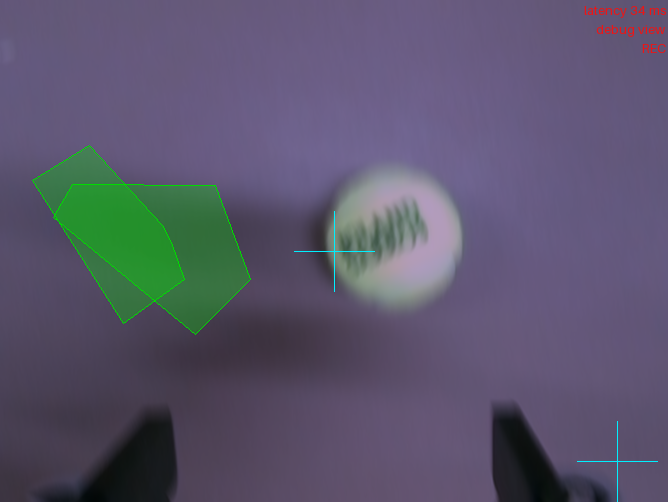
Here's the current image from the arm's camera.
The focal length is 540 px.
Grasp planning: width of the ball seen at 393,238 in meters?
~0.066 m.

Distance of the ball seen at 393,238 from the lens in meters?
~0.251 m.

